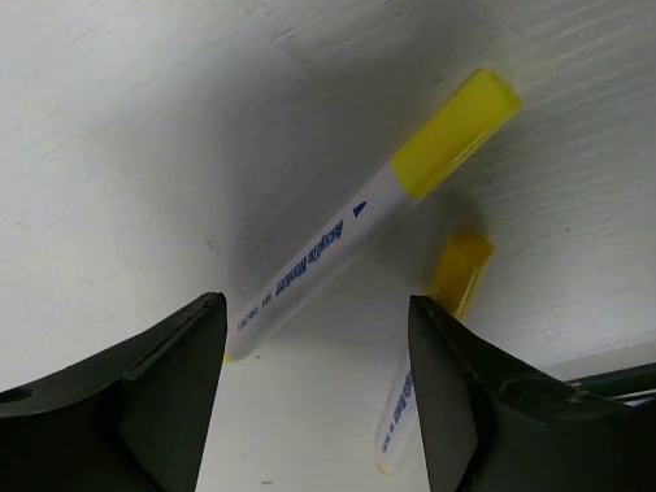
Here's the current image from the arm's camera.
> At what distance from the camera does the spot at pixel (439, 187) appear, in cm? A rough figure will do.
Its depth is about 13 centimetres.
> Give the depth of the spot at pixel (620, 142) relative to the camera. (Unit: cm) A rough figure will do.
Roughly 12 centimetres from the viewpoint.
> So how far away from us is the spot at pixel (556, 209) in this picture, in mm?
The camera is 129 millimetres from the spot at pixel (556, 209).
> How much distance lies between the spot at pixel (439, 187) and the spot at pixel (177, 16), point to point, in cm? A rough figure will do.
They're about 7 centimetres apart.
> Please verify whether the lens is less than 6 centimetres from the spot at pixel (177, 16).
no
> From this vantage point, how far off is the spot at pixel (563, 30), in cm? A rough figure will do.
10 centimetres, roughly.
